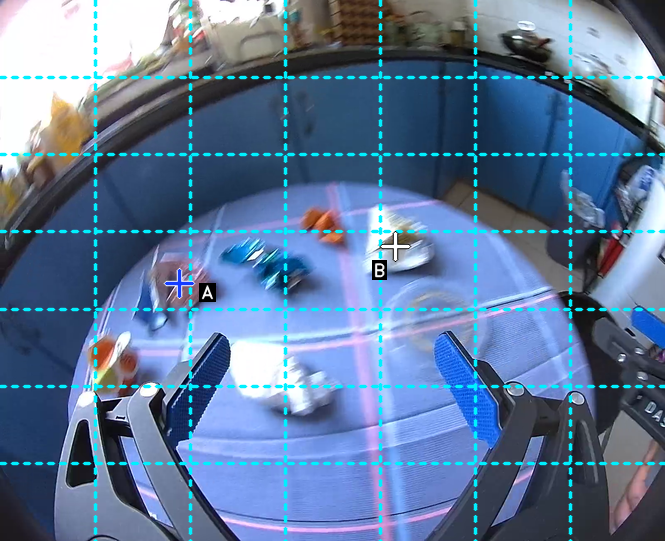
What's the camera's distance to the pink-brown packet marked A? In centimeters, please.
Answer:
23.4
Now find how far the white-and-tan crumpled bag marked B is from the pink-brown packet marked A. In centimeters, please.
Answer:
21.9
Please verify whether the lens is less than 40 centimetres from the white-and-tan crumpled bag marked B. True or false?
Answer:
true
